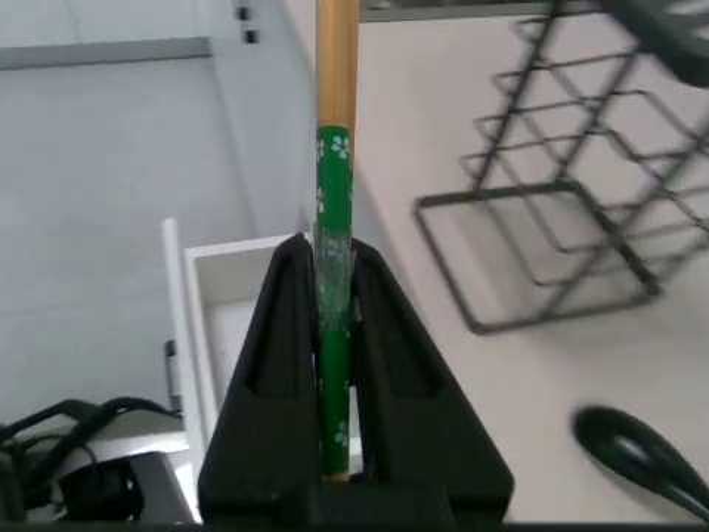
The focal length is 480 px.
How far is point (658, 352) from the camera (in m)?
0.328
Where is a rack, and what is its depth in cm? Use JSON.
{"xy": [562, 192], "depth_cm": 40.3}
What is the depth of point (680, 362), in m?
0.325
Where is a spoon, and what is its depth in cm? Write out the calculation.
Location: (635, 452)
Endpoints: (643, 488), (670, 442)
Span in the image = √((670 − 643)² + (488 − 442)²) = 53 px
Actual span ≈ 3.0 cm
Depth = focal length × actual span / span in the image = 480 × 3.0 / 53 = 27.2 cm
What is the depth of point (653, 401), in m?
0.307
